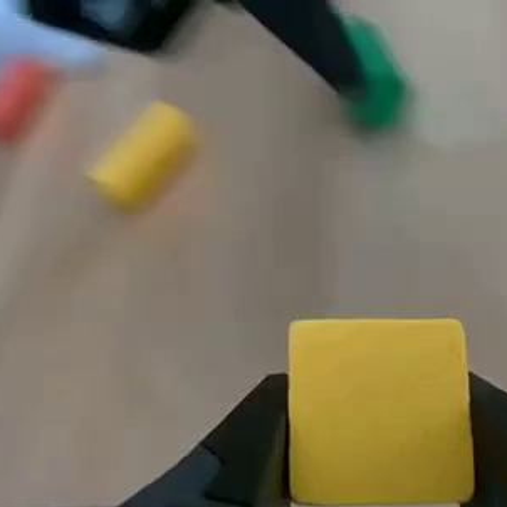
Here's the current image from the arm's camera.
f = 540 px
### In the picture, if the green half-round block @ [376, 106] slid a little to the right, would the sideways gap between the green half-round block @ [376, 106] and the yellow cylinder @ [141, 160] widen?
Yes.

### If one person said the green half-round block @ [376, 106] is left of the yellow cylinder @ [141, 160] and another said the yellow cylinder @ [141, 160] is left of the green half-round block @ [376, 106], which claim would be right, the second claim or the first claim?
The second claim.

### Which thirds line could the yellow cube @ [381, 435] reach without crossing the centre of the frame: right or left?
Right.

